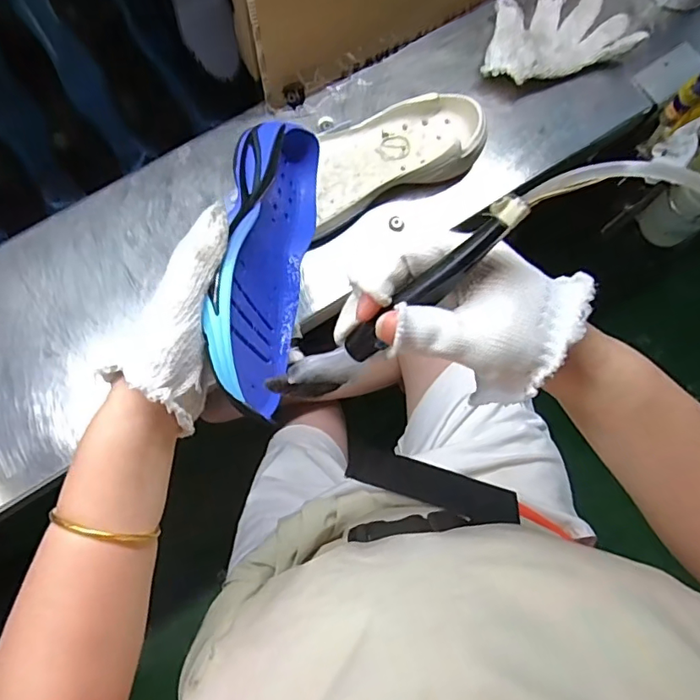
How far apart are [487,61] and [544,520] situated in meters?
0.491

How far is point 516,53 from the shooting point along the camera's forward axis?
23.43 inches

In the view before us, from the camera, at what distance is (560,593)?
0.238 m

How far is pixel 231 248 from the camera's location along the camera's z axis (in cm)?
32.5

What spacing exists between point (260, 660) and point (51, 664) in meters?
0.118

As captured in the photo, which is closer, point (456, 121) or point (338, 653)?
point (338, 653)

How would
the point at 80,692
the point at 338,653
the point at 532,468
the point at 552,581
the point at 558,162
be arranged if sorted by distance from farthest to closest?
the point at 558,162, the point at 532,468, the point at 80,692, the point at 552,581, the point at 338,653

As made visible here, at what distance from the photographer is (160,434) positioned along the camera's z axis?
31.5 cm

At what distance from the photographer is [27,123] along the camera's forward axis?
2.092ft

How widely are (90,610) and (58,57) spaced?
0.646 meters

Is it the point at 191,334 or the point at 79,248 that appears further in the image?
the point at 79,248

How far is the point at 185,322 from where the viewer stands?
0.302 m

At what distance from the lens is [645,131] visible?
666mm

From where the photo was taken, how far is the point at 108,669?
0.959 ft

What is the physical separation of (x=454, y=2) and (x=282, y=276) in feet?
1.434

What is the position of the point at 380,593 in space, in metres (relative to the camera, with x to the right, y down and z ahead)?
(0.014, 0.112, 0.243)

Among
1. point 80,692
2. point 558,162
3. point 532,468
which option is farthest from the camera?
point 558,162

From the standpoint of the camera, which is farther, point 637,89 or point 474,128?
point 637,89

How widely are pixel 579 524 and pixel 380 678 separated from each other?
0.373 metres

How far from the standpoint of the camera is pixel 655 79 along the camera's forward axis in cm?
63.4

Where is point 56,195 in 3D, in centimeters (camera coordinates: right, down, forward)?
(-33.5, -17.5, 60.8)

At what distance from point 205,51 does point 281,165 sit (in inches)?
13.23

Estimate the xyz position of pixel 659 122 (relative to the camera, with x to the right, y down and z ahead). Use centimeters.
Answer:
(36.2, -26.6, 64.4)
